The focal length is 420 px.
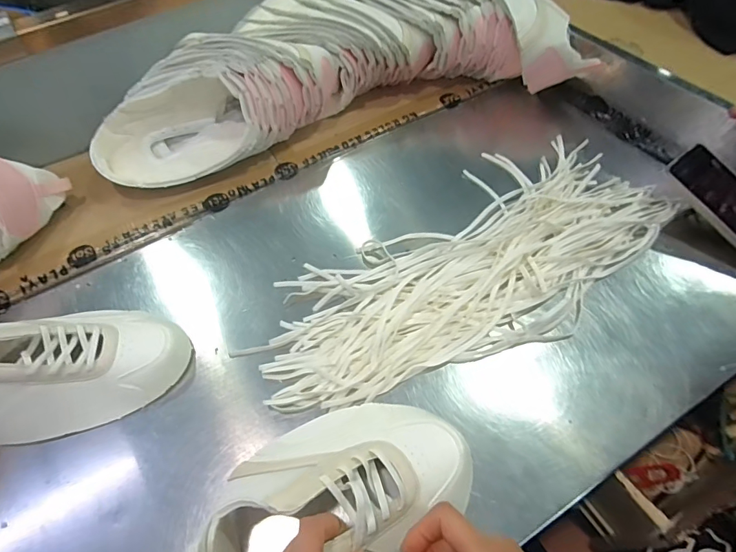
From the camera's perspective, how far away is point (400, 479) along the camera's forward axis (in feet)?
1.119

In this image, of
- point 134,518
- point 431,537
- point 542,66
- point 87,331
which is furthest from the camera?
point 542,66

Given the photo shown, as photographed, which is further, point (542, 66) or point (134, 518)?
point (542, 66)

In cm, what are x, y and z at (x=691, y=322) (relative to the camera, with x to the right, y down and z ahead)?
(33.5, 4.9, 47.6)

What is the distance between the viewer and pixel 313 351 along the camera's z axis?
1.455 feet

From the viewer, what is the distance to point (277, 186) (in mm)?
589

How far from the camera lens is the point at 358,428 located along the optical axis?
14.97 inches

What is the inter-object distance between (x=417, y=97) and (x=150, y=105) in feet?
1.326

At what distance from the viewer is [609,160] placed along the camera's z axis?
2.114ft

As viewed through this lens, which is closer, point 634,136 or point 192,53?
point 192,53

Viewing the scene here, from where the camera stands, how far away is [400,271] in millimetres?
492

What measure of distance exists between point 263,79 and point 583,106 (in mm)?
481

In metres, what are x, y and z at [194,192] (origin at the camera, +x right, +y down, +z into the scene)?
(-0.240, -0.115, 0.560)

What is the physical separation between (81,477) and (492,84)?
0.760m

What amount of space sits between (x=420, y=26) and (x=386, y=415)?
546 mm

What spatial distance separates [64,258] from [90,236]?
0.041m

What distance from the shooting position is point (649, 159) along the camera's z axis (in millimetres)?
614

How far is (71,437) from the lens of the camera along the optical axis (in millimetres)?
397

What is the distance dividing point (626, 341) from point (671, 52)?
518 mm

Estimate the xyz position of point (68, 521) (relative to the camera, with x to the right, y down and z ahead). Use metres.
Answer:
(-0.270, 0.221, 0.355)

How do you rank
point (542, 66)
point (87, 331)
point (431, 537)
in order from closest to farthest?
point (431, 537) < point (87, 331) < point (542, 66)

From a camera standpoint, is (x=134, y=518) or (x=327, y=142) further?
(x=327, y=142)

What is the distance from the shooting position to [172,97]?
1.865 feet
